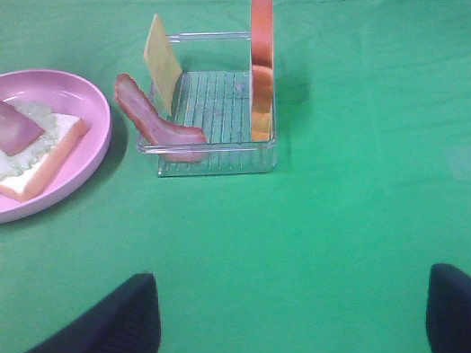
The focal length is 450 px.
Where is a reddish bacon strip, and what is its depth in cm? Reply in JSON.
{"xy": [163, 132], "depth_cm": 44.8}
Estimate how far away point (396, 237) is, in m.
0.408
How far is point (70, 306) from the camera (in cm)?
36.9
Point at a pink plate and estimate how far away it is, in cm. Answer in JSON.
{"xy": [70, 95], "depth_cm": 52.1}
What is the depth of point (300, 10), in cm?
65.4
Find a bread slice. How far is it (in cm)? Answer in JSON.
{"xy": [22, 188], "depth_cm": 42.2}
